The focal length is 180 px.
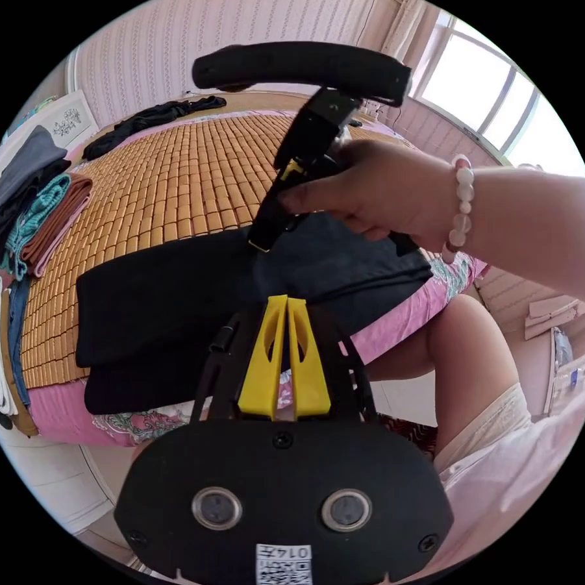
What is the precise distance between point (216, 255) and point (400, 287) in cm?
32.7

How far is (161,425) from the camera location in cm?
17.9

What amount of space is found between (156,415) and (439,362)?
0.585 meters

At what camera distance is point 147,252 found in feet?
0.711

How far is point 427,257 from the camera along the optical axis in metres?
0.387

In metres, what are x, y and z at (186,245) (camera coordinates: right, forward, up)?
(-0.162, 0.248, 0.074)

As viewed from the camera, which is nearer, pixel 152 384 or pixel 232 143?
pixel 152 384

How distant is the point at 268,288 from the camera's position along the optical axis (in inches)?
10.24

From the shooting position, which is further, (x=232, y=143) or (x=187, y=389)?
(x=232, y=143)

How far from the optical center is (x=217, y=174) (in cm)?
38.2

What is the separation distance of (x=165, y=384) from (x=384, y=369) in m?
0.647

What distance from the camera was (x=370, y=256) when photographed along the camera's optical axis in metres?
0.323

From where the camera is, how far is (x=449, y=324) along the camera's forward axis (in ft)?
1.173

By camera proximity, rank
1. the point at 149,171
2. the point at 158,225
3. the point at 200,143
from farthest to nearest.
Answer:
the point at 200,143
the point at 149,171
the point at 158,225

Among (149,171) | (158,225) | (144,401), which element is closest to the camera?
(144,401)

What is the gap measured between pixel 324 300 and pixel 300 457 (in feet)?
0.768

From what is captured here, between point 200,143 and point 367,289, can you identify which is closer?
point 367,289

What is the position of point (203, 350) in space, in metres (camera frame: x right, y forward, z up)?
(-0.111, 0.204, -0.072)

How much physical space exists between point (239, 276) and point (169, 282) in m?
0.103

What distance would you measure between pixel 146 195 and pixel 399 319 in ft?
2.080

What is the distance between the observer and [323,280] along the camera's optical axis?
27.9 cm

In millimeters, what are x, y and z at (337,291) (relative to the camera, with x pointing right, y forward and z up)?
(69, 276, 2)

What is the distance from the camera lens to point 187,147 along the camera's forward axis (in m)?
0.437
